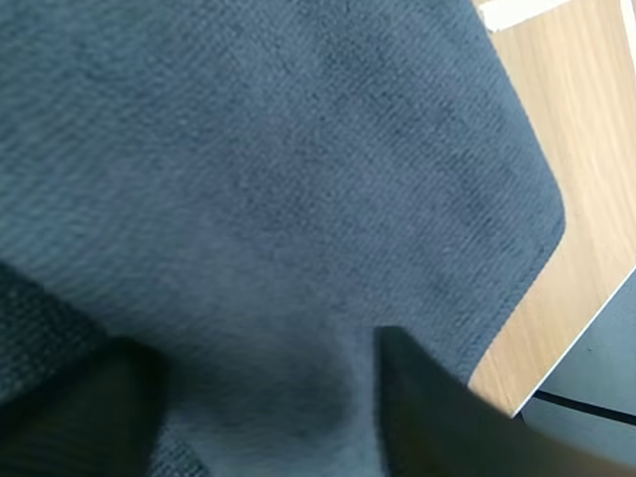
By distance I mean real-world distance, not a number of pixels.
The spot at pixel (445, 385) and the spot at pixel (107, 97): distance?
Answer: 7.1 centimetres.
The spot at pixel (251, 359) and the spot at pixel (215, 179): distance?
Answer: 3.6 centimetres.
The spot at pixel (310, 452) and the spot at pixel (128, 298): distance?
Answer: 4.9 centimetres.
